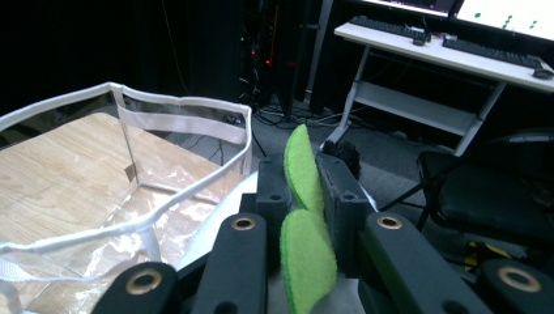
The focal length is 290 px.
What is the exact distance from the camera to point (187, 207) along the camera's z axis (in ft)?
1.637

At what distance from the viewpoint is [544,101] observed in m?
1.577

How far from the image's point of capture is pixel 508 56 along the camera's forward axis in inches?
52.27

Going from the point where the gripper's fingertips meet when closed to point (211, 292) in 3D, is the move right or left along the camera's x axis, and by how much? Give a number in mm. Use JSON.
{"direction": "left", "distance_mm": 21}

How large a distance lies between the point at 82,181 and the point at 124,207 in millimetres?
107

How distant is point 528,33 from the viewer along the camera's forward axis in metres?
1.371

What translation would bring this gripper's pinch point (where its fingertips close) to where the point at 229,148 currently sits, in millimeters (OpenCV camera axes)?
(-85, -20, 347)

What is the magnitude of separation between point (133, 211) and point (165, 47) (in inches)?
50.41

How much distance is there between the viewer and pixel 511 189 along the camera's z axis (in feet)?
3.410

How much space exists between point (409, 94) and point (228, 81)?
1.116m

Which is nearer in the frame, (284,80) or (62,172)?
(62,172)

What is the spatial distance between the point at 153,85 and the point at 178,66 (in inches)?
7.64

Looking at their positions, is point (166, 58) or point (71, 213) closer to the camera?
point (71, 213)

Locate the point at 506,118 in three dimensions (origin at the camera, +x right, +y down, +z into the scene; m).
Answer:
(1.369, -0.229, 1.678)

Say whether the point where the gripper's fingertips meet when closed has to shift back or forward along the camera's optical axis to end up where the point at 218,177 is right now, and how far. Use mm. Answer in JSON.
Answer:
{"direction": "forward", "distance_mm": 161}

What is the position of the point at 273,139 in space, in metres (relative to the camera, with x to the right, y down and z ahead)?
(-0.018, -0.114, 1.847)

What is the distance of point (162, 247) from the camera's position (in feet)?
1.415

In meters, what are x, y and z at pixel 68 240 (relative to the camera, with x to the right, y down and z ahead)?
(-0.148, 0.059, 0.200)

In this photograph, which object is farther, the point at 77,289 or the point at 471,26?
the point at 471,26

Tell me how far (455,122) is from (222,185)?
1696mm

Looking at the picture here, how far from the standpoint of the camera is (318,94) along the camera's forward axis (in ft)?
6.991

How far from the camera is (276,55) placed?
2041mm

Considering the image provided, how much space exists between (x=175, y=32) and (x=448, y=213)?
4.746ft

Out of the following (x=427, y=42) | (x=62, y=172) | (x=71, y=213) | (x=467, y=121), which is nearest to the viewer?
(x=71, y=213)

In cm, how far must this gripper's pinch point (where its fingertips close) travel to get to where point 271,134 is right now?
178.3

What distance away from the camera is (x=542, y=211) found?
976mm

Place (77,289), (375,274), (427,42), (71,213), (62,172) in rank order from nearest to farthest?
(375,274)
(77,289)
(71,213)
(62,172)
(427,42)
